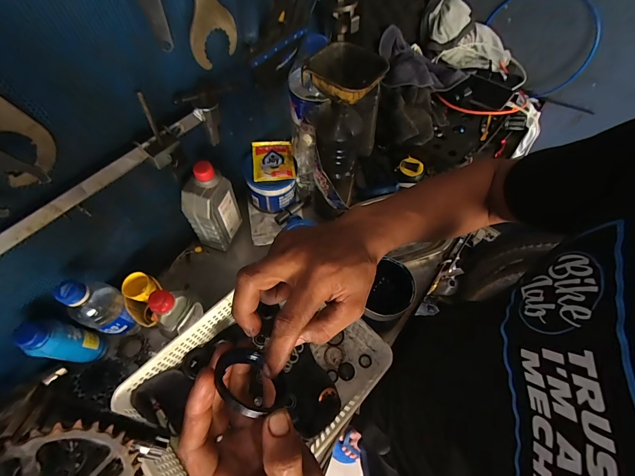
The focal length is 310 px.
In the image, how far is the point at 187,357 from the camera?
1.640 feet

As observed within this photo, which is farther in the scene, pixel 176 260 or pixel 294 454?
pixel 176 260

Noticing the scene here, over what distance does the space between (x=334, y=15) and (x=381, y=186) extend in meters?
0.324

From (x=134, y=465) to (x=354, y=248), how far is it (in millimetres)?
267

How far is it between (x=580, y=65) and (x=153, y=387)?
3.625 feet

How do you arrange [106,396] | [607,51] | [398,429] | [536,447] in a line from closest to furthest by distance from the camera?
[536,447] → [398,429] → [106,396] → [607,51]

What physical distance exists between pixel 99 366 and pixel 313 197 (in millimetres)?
486

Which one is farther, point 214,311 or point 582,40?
point 582,40

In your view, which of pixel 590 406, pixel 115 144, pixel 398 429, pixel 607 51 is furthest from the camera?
pixel 607 51

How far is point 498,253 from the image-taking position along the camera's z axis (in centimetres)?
105.6

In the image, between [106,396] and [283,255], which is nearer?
[283,255]

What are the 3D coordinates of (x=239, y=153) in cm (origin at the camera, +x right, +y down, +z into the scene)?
(-15.1, -16.2, 60.4)

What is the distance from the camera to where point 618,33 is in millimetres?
670

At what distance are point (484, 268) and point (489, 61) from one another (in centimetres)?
66.6

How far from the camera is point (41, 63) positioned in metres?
0.319

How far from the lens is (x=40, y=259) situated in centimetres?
38.4

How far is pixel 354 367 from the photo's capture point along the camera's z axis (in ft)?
1.677

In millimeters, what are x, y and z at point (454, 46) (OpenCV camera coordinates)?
(348, -484, 794)

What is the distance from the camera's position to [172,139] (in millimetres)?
418

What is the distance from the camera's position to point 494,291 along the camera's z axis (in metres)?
1.047

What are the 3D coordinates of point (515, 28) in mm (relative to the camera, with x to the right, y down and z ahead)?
(476, -505, 754)

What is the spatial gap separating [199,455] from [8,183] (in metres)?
0.333

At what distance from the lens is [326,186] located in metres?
0.539
